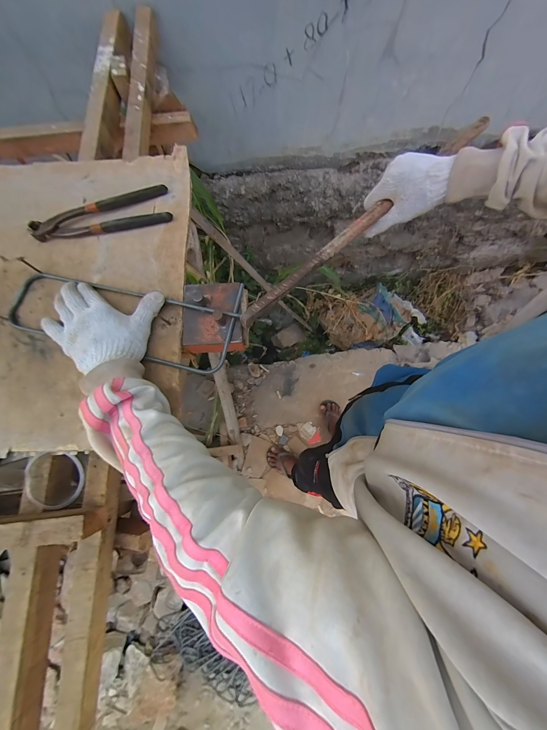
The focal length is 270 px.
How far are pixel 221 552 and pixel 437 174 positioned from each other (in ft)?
1.750

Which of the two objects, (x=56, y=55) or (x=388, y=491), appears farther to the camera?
(x=56, y=55)

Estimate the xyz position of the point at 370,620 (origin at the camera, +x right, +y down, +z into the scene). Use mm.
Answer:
(52, 138, 145)

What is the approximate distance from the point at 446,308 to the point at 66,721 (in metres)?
2.328

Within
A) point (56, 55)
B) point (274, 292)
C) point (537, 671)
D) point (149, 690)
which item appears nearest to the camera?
point (537, 671)

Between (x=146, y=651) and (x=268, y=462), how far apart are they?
933 millimetres

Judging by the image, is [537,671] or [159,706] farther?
[159,706]

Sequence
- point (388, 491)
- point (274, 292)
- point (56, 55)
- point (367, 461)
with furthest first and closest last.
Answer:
point (56, 55) > point (274, 292) > point (367, 461) > point (388, 491)

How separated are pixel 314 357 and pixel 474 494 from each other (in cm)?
129.7

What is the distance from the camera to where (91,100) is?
63.4 centimetres

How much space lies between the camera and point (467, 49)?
0.837 m

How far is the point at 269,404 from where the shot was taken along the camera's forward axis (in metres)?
1.395

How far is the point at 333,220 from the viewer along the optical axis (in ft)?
4.444

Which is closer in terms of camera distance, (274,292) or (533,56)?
(274,292)

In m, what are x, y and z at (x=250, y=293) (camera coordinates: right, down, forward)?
(-0.130, -0.411, 1.540)

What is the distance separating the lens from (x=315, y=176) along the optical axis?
3.920 feet

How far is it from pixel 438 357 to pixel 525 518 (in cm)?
148.3

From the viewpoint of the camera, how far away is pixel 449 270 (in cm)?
182.6

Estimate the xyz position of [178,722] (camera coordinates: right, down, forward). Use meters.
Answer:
(-0.398, 1.495, 1.126)

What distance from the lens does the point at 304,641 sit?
0.156 meters

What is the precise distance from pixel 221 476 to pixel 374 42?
4.030ft

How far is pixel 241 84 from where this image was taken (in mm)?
862

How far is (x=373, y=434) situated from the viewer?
0.451 m
